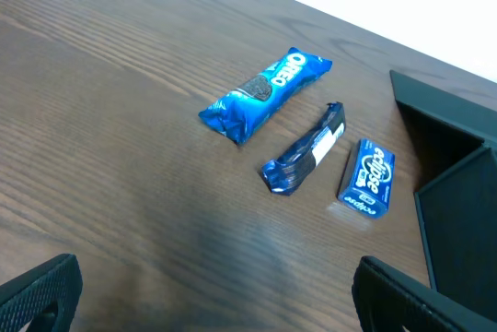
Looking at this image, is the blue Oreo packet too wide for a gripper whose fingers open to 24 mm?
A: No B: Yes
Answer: B
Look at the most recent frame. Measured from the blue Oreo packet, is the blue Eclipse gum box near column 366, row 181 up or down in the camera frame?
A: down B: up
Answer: A
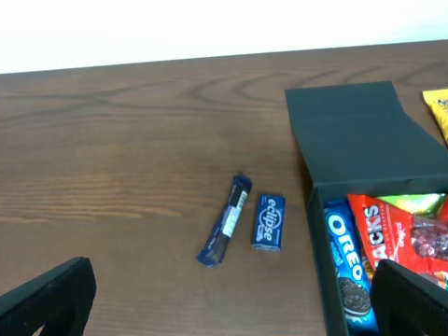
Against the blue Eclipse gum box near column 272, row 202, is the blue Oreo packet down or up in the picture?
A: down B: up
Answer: A
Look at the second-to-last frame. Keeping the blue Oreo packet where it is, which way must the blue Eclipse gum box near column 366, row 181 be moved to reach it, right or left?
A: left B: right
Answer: A
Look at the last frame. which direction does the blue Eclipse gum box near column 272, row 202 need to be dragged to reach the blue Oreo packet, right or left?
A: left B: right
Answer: B
